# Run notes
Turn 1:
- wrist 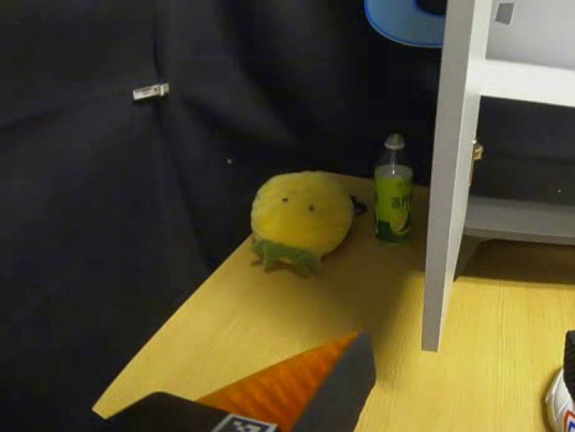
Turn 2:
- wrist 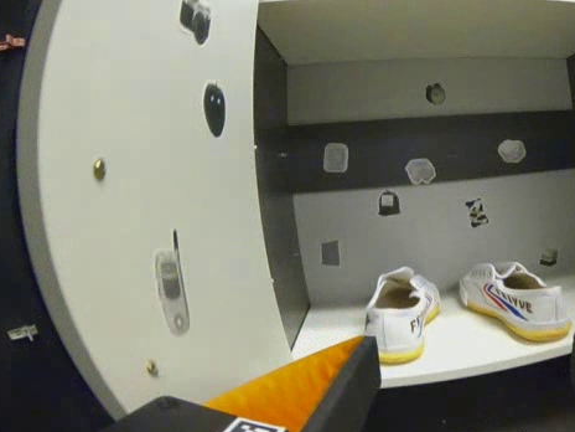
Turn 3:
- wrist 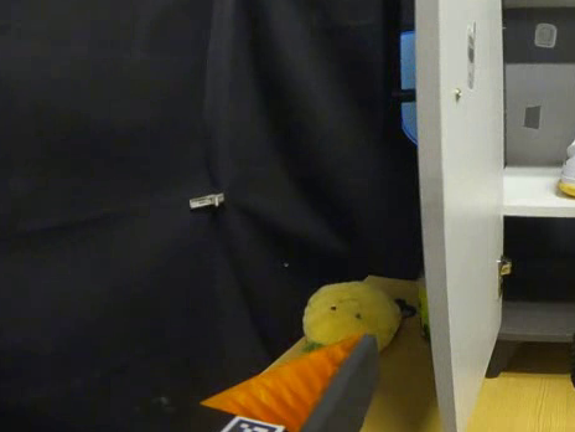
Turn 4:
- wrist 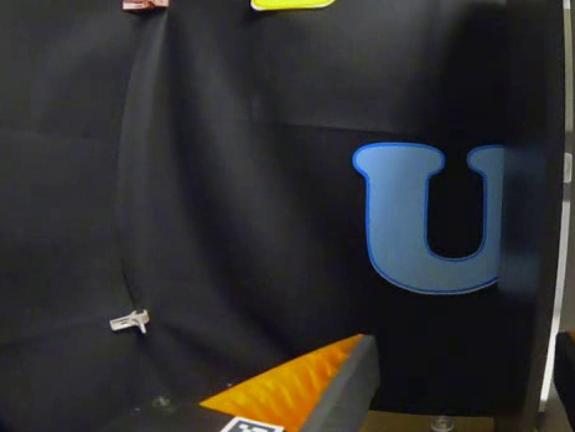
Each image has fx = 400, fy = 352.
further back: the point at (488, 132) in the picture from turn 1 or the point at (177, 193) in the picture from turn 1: the point at (177, 193) in the picture from turn 1
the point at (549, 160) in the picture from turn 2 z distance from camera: 0.551 meters
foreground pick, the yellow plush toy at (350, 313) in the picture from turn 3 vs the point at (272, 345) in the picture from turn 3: the yellow plush toy at (350, 313) in the picture from turn 3
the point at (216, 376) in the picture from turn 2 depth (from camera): 0.218 meters
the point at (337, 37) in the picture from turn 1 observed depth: 0.719 meters
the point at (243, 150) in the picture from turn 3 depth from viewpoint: 0.999 meters
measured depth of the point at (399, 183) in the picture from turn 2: 0.615 meters
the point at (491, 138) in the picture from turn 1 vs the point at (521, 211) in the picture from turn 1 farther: the point at (491, 138) in the picture from turn 1
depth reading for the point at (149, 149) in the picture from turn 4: 0.777 meters
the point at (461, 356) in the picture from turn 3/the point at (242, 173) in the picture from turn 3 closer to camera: the point at (461, 356) in the picture from turn 3
